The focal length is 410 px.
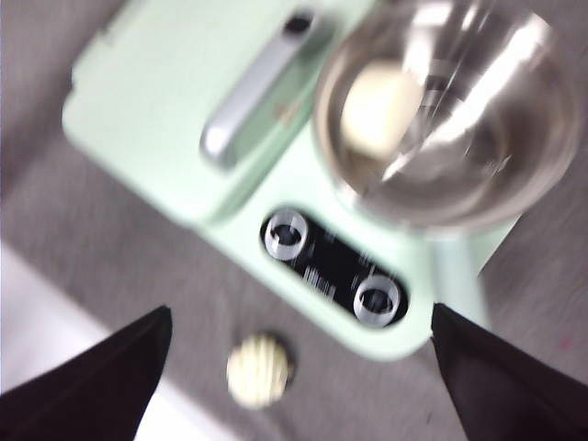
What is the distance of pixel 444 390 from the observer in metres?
0.36

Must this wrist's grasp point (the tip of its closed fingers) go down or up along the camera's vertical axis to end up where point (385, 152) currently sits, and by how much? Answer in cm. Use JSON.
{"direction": "up", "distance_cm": 7.6}

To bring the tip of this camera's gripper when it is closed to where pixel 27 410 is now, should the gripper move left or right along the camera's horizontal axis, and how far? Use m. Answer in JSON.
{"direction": "left", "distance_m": 0.049}

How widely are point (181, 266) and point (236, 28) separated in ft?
0.72

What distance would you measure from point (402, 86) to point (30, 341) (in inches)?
16.48

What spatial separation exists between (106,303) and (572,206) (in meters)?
0.44

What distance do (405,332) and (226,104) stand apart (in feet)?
0.70

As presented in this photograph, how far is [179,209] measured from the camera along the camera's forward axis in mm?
318

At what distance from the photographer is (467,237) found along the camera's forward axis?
10.22 inches

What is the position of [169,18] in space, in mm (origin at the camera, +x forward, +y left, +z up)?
(331, 105, 160)

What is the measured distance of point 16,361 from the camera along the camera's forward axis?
1.353 feet

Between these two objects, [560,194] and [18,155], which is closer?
[560,194]

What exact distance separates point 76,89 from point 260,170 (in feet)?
0.54

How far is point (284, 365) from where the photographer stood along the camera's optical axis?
14.62 inches

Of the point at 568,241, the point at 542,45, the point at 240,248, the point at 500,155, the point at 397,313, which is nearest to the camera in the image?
the point at 542,45

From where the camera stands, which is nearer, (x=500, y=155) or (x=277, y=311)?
(x=500, y=155)

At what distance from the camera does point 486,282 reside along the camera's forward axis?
368 mm

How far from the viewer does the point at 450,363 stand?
0.11 meters

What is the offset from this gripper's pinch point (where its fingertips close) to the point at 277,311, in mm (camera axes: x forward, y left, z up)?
(265, 24, -57)

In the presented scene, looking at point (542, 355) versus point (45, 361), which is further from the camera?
point (45, 361)

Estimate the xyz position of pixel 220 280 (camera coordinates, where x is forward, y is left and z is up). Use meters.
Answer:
(0.396, 0.078, -0.059)

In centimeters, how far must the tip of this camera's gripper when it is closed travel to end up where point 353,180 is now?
14.6

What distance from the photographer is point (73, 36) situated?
43.8 cm

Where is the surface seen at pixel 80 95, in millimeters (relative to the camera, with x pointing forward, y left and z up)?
(335, 178, 100)

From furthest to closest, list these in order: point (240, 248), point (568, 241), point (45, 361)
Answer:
point (45, 361)
point (568, 241)
point (240, 248)

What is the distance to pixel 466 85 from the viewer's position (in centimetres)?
27.5

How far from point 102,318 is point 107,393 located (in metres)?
0.36
